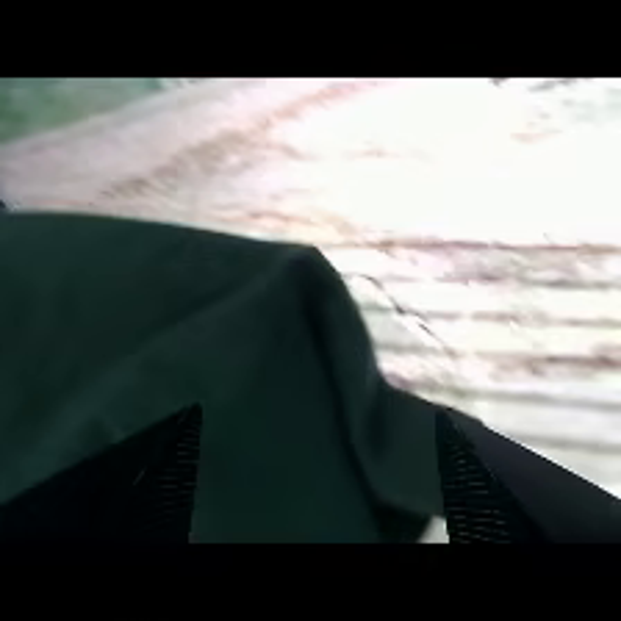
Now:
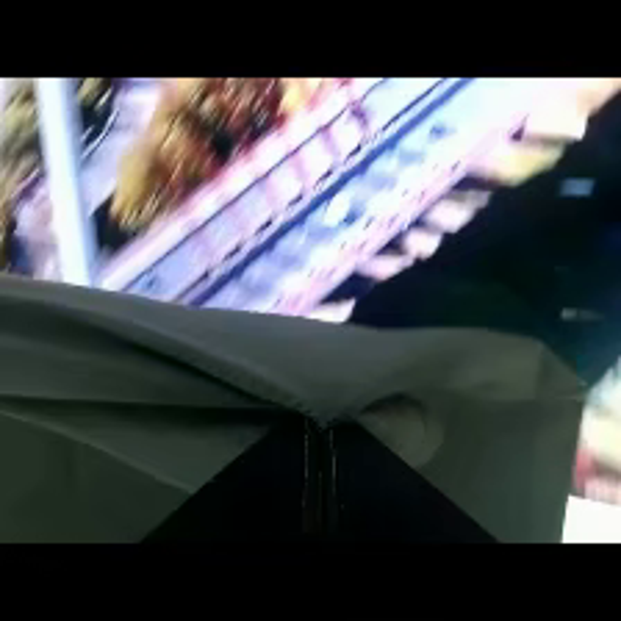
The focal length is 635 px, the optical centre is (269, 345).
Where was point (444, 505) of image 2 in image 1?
on the gripper
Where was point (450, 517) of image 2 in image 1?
on the gripper
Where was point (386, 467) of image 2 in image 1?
on the gripper
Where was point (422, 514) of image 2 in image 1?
on the gripper
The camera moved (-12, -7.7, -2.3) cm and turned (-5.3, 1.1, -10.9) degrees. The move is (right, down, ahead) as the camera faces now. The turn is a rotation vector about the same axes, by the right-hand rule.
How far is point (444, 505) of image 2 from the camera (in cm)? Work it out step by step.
Same point in image 1: it moves with the camera, so can't triangulate
Depth by eye ~ 11.3 cm
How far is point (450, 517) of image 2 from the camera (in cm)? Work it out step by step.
Same point in image 1: it moves with the camera, so can't triangulate
Depth by eye ~ 10.9 cm
